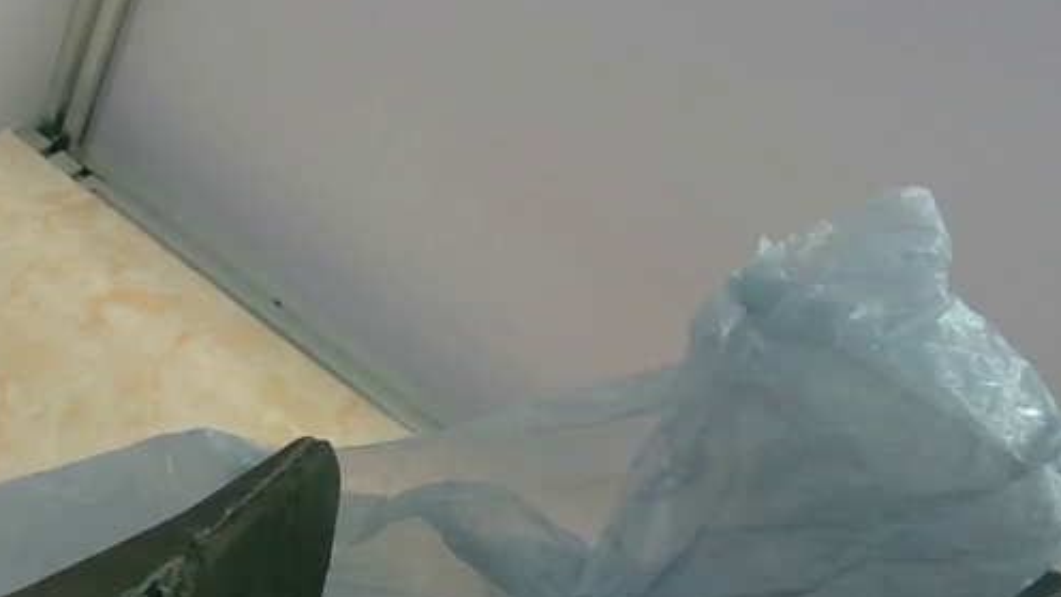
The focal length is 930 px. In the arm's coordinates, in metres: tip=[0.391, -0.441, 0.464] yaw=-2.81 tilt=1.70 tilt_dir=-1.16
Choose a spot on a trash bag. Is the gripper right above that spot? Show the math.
Trash bag: at (852, 416)
Where the gripper would land: below the image
Gap right in the image ~ -0.002 m
Gap up in the image ~ -0.040 m, after correcting for the viewing angle (in raw pixels, the point is above the landing spot)
Image right, in the arm's axes = (cos(yaw), sin(yaw)) = (cos(-2.81), sin(-2.81)) = (-0.946, -0.326)
Image up, in the arm's axes = (-sin(yaw), cos(yaw)) = (0.326, -0.946)
Move = gap right * image right + gap up * image up = -0.002 * (-0.946, -0.326) + (-0.040) * (0.326, -0.946) = (-0.011, 0.038) m
Goal = tip + move = (0.391, -0.441) + (-0.011, 0.038) = (0.380, -0.403) m
Distance to move = sqrt((-0.011)**2 + 0.038**2) = 0.040 m
Lined up (within 0.02 m)? 0.040 >= 0.02, so no
